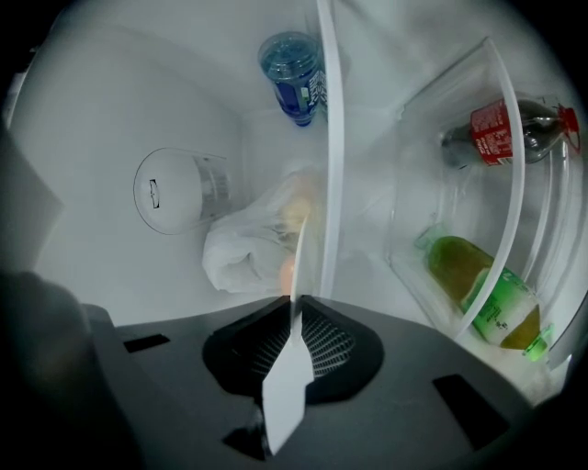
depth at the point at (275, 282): 0.23 m
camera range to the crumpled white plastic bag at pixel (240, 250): 0.20 m
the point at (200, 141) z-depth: 0.19 m
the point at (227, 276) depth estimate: 0.19 m
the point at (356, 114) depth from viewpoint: 0.26 m
